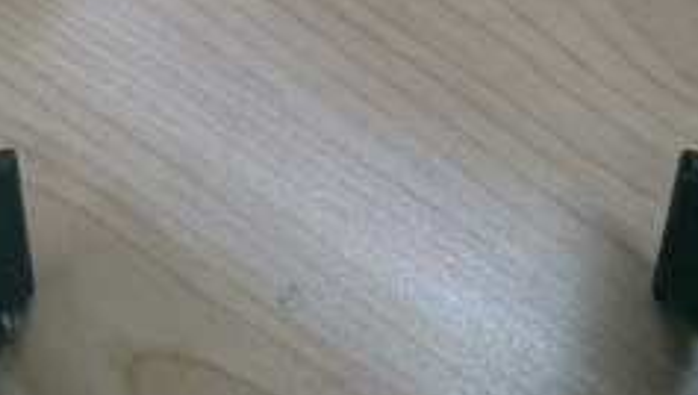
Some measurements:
Estimate the distance between the camera and the surface at (269,33).
a) 245 millimetres
b) 114 millimetres
b)
Which is nearer to the camera, would you say: the surface at (334,343) or the surface at (452,42)?
a) the surface at (334,343)
b) the surface at (452,42)
a)
The surface at (251,302) is how far from the camera?
a) 12 millimetres
b) 97 millimetres
c) 24 millimetres
d) 49 millimetres
b)
